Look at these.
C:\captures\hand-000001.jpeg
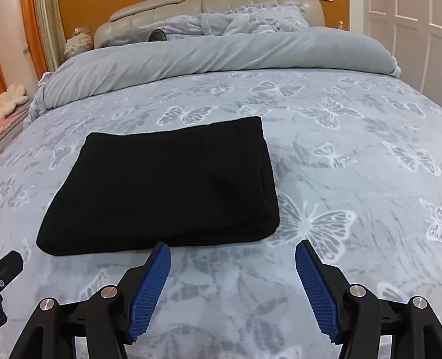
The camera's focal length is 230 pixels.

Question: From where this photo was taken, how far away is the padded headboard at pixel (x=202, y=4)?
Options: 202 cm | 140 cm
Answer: 140 cm

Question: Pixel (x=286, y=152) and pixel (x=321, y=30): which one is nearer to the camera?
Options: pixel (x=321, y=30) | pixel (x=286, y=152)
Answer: pixel (x=286, y=152)

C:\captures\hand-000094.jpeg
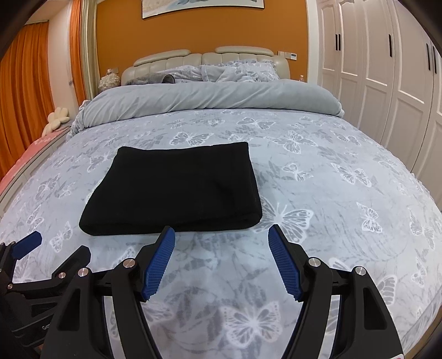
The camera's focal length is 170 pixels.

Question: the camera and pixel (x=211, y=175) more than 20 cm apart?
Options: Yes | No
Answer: Yes

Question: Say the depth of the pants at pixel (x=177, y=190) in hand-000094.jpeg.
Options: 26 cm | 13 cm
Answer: 26 cm

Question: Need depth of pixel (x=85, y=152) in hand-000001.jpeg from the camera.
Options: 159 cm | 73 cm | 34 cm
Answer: 34 cm

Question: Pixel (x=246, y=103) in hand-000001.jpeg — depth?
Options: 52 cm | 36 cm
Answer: 52 cm

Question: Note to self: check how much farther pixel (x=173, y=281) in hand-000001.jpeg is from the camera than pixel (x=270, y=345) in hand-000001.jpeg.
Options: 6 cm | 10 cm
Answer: 6 cm

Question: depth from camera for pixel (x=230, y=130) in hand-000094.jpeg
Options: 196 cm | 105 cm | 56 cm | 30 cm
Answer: 56 cm

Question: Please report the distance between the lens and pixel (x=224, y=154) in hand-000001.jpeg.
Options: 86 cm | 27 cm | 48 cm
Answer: 27 cm

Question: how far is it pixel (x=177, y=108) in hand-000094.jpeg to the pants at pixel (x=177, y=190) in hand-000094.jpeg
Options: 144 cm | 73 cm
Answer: 73 cm

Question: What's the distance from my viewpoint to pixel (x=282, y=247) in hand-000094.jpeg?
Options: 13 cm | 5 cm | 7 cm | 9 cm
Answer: 9 cm

